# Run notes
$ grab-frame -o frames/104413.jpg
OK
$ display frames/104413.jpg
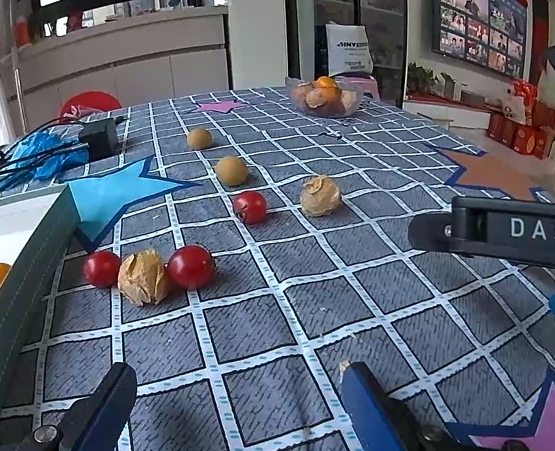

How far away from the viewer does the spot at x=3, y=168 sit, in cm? 33.6
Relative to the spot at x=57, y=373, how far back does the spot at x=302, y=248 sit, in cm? 8.2
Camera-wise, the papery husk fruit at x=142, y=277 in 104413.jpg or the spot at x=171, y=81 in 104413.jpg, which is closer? papery husk fruit at x=142, y=277 in 104413.jpg
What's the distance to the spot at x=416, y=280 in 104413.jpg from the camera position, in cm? 17.5
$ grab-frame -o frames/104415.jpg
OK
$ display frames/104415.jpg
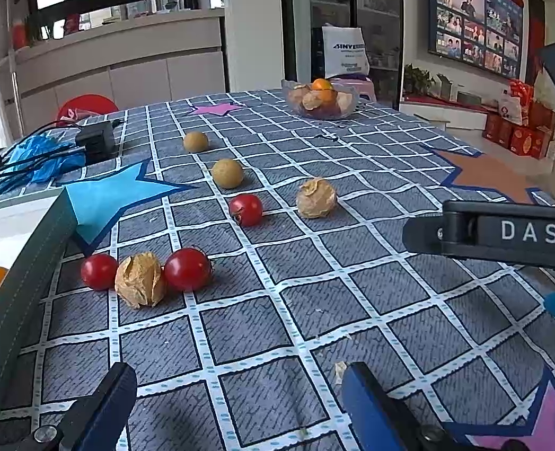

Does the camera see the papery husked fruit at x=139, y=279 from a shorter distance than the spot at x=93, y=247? yes
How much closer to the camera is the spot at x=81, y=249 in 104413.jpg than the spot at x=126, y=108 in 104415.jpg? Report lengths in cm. 122.2
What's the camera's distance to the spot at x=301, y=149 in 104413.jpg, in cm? 34.3
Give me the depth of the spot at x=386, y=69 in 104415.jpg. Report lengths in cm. 212.9
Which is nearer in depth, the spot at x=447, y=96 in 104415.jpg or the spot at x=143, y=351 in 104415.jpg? spot at x=143, y=351 in 104415.jpg
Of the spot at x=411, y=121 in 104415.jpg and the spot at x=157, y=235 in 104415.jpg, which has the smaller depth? spot at x=157, y=235 in 104415.jpg
